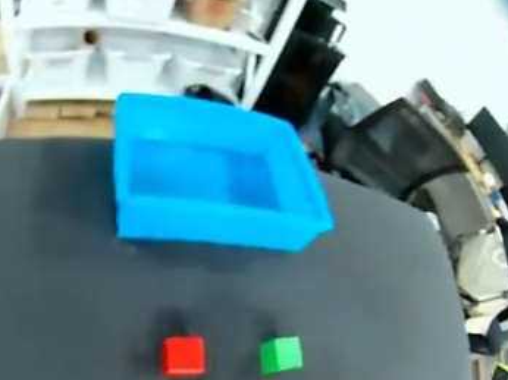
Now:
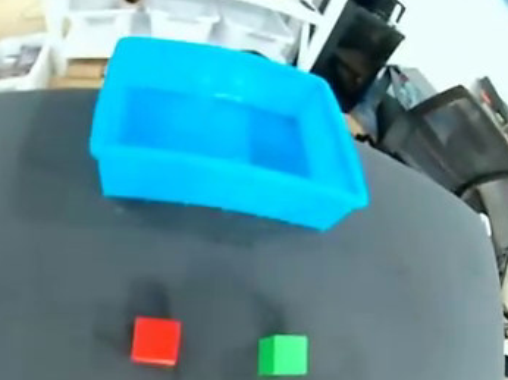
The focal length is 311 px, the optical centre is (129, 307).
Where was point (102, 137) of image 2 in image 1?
[125, 188]
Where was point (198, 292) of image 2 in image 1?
[206, 313]
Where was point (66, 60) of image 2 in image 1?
[25, 102]
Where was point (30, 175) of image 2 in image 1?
[44, 219]
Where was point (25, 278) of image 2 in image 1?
[55, 314]
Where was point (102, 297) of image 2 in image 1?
[127, 325]
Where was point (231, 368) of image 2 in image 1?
[240, 372]
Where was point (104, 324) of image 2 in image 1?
[133, 349]
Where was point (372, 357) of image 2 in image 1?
[349, 348]
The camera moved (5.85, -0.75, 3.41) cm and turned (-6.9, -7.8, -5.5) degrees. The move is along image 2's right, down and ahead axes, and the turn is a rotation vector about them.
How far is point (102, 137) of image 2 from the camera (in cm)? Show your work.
Match in image 1: (125, 188)
Lens distortion: too large to triangulate
Depth by eye ~ 19.6 cm
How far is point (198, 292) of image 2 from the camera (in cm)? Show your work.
Match in image 1: (206, 313)
Lens distortion: small
With the camera's turn undone = (206, 313) rotated by (6.9, 7.8, 5.5) degrees = (254, 285)
Parallax in x = 254 - 198 = 56 px
Pixels from centre = 254 - 129 = 125 px
Depth = (focal length * move right - pixels from centre * move ahead) / parallax = (311 * 5.85 - 125 * 3.41) / 56 = (1819.35 - 426.25) / 56 = 1393.1 / 56 = 24.9 cm
